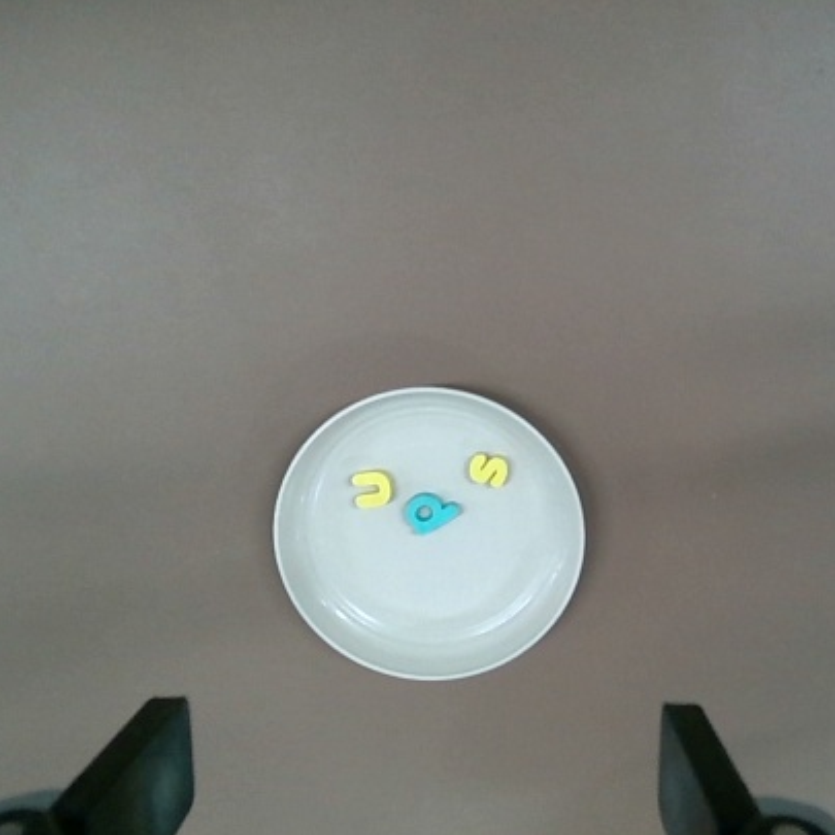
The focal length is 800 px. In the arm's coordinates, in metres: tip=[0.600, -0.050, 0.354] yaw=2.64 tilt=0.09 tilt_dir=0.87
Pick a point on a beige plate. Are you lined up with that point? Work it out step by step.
Beige plate: at (442, 592)
Spot straight below the gripper: (472, 414)
Error right in the image ≈ -0.022 m
Error up in the image ≈ -0.124 m
Image right, in the arm's axes = (cos(yaw), sin(yaw)) = (cos(2.64), sin(2.64)) = (-0.877, 0.481)
Image up, in the arm's axes = (-sin(yaw), cos(yaw)) = (-0.481, -0.877)
Move = error right × image right + error up × image up = -0.022 × (-0.877, 0.481) + (-0.124) × (-0.481, -0.877) = (0.079, 0.098) m
Target = tip + move = (0.600, -0.050) + (0.079, 0.098) = (0.679, 0.048) m
Length of the move = √(0.079² + 0.098²) = 0.126 m
Lined up (within 0.02 m)? 0.126 ≥ 0.02, so no
